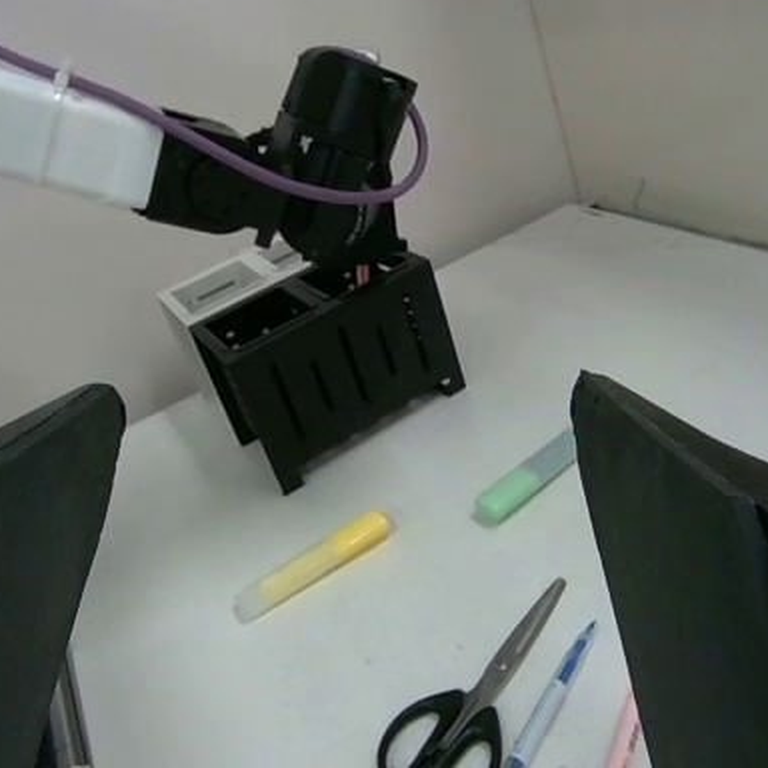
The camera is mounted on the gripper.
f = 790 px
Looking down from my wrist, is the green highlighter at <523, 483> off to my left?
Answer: no
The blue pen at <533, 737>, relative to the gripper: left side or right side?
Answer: right
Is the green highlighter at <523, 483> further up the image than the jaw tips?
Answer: no
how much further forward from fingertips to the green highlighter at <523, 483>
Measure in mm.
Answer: ~171 millimeters
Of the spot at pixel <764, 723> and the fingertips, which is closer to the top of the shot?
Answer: the fingertips
